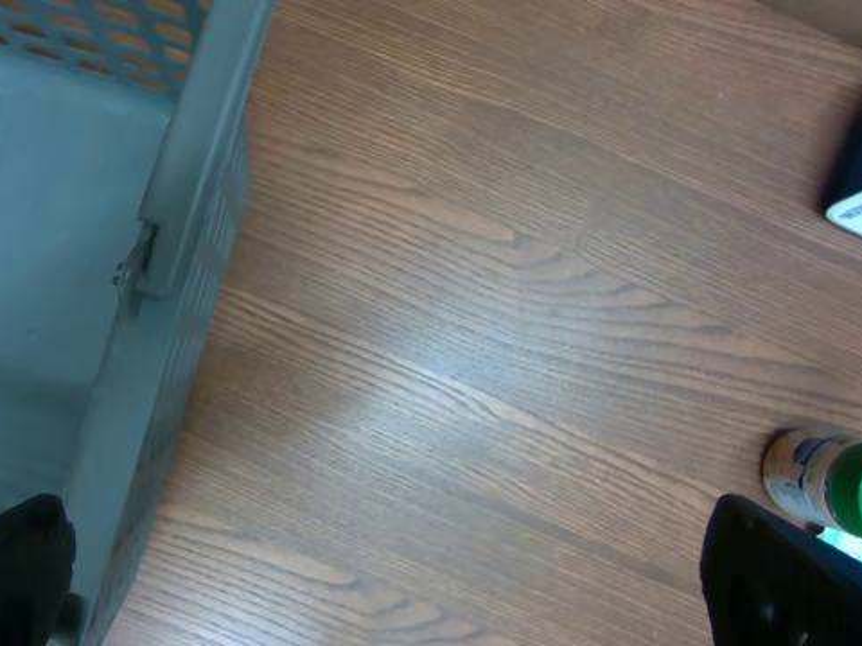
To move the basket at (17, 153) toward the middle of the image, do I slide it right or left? right
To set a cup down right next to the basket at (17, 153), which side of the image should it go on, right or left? left
